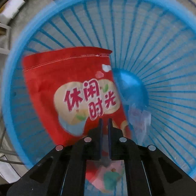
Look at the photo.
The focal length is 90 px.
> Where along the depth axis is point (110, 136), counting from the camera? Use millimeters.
Around 84 mm
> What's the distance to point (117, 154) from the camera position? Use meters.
Around 0.063 m
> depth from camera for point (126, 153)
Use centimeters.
Around 6.3 cm
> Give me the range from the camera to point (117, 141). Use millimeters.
Around 76 mm
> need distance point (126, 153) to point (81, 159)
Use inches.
Around 1.4 in
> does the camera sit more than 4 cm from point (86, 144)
Yep
